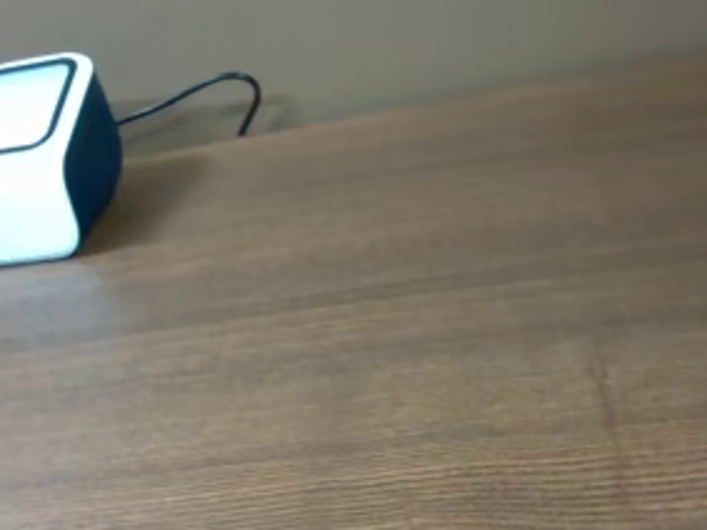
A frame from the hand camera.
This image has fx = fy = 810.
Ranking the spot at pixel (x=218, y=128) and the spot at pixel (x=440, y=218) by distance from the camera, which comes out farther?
spot at pixel (x=218, y=128)
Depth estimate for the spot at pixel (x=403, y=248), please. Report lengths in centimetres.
42.7
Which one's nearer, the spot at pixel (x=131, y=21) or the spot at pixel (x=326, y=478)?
spot at pixel (x=326, y=478)
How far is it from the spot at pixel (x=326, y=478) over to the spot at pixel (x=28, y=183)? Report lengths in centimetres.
27.7
